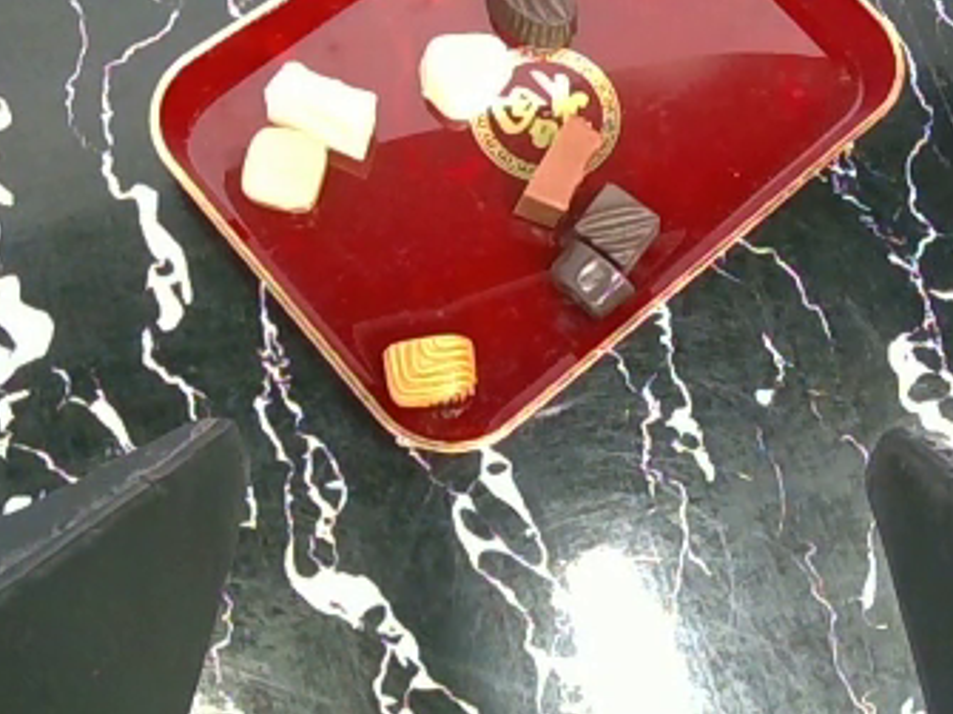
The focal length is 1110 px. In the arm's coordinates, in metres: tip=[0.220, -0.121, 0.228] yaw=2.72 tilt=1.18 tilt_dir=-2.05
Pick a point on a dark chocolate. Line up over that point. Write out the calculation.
Dark chocolate: at (584, 274)
Going straight down, the gripper lands at: (465, 578)
Gap right in the image ~ 0.033 m
Gap up in the image ~ 0.096 m
Image right, in the arm's axes = (cos(yaw), sin(yaw)) = (cos(2.72), sin(2.72)) = (-0.912, 0.409)
Image up, in the arm's axes = (-sin(yaw), cos(yaw)) = (-0.409, -0.912)
Move = gap right * image right + gap up * image up = 0.033 * (-0.912, 0.409) + 0.096 * (-0.409, -0.912) = (-0.069, -0.074) m
New position = tip + move = (0.220, -0.121) + (-0.069, -0.074) = (0.151, -0.195) m
Length of the move = sqrt((-0.069)**2 + (-0.074)**2) = 0.101 m
Lined up before the move (within 0.02 m)? 0.101 >= 0.02, so no
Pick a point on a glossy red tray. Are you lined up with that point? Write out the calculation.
Glossy red tray: at (729, 64)
Going straight down, the gripper lands at: (465, 578)
Gap right in the image ~ 0.091 m
Gap up in the image ~ 0.192 m
Image right, in the arm's axes = (cos(yaw), sin(yaw)) = (cos(2.72), sin(2.72)) = (-0.912, 0.409)
Image up, in the arm's axes = (-sin(yaw), cos(yaw)) = (-0.409, -0.912)
Move = gap right * image right + gap up * image up = 0.091 * (-0.912, 0.409) + 0.192 * (-0.409, -0.912) = (-0.162, -0.138) m
New position = tip + move = (0.220, -0.121) + (-0.162, -0.138) = (0.058, -0.259) m
Length of the move = sqrt((-0.162)**2 + (-0.138)**2) = 0.213 m
Lined up (within 0.02 m)? 0.213 >= 0.02, so no
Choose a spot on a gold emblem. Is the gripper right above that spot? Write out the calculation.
Gold emblem: at (553, 89)
Going straight down, the gripper lands at: (465, 578)
Gap right in the image ~ 0.023 m
Gap up in the image ~ 0.175 m
Image right, in the arm's axes = (cos(yaw), sin(yaw)) = (cos(2.72), sin(2.72)) = (-0.912, 0.409)
Image up, in the arm's axes = (-sin(yaw), cos(yaw)) = (-0.409, -0.912)
Move = gap right * image right + gap up * image up = 0.023 * (-0.912, 0.409) + 0.175 * (-0.409, -0.912) = (-0.093, -0.150) m
New position = tip + move = (0.220, -0.121) + (-0.093, -0.150) = (0.127, -0.271) m
Length of the move = sqrt((-0.093)**2 + (-0.150)**2) = 0.176 m
Lined up (within 0.02 m)? 0.176 >= 0.02, so no
